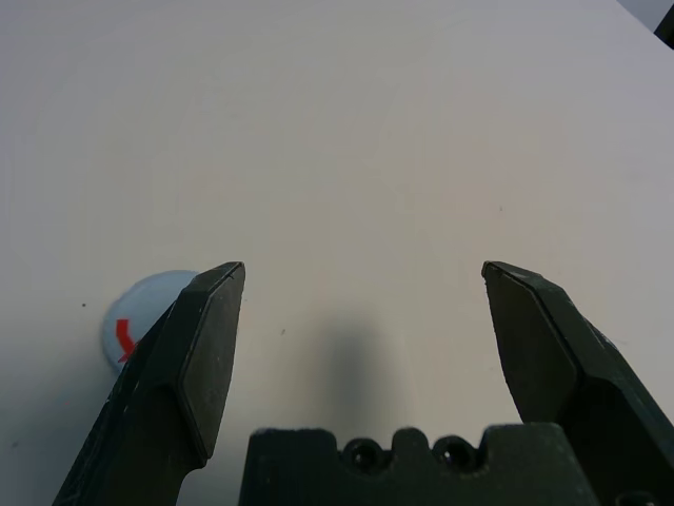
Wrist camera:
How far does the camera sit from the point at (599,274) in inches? About 7.6 inches.
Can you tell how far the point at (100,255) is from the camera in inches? About 7.0 inches.
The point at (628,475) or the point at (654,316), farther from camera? The point at (654,316).
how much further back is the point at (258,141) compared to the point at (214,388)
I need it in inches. About 5.4 inches.
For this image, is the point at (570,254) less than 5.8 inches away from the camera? Nope.
